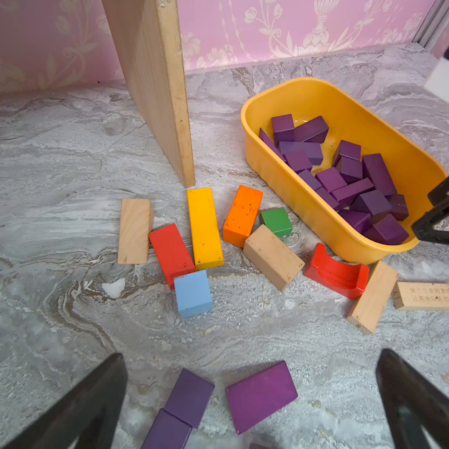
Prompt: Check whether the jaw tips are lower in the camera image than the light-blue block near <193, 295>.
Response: Yes.

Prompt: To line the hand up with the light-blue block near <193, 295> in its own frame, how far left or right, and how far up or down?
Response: Left 5.3 cm, then down 7.4 cm.

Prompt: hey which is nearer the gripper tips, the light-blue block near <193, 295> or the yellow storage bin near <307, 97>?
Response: The light-blue block.

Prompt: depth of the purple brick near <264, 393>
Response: 21.1 cm.

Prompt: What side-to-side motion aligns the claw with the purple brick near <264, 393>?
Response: Right 1.0 cm.

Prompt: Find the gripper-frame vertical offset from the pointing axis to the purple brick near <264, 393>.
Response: Down 12.9 cm.

